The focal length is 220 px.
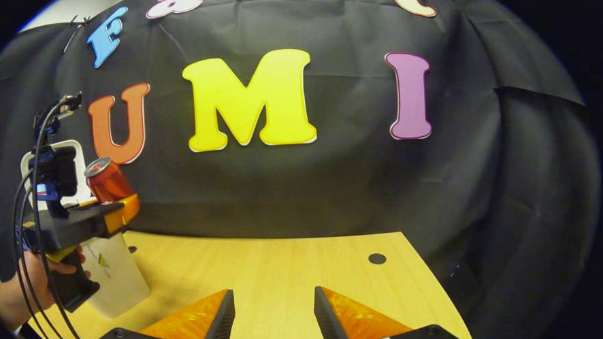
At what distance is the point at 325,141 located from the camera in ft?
1.947

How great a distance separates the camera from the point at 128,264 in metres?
0.328

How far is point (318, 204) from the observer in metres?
0.655

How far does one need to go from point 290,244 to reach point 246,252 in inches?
5.72

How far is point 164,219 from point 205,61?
0.613m

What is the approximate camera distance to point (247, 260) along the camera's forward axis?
0.581 meters

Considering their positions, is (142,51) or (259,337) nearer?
(259,337)

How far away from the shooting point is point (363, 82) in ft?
1.827

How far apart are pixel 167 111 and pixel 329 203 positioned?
0.589m

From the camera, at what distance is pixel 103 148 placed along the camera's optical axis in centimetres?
55.2

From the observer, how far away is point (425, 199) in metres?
0.662

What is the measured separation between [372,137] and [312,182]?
0.743ft

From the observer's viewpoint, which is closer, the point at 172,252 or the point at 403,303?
the point at 403,303

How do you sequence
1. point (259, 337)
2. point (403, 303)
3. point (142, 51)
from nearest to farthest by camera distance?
point (259, 337), point (403, 303), point (142, 51)

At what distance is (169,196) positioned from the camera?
2.027ft

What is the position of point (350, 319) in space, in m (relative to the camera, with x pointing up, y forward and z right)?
(-0.091, 0.091, 0.030)

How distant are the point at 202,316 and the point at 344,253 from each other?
0.589m

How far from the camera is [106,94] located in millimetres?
506

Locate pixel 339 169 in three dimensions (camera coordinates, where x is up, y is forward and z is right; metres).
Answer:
(0.000, 0.620, 0.110)

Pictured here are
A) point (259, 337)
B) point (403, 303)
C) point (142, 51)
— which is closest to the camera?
point (259, 337)

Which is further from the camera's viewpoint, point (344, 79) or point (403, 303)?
point (344, 79)

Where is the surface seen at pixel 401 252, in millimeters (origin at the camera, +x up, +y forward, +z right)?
(-282, 597, 327)

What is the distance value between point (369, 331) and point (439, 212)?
76.8 centimetres
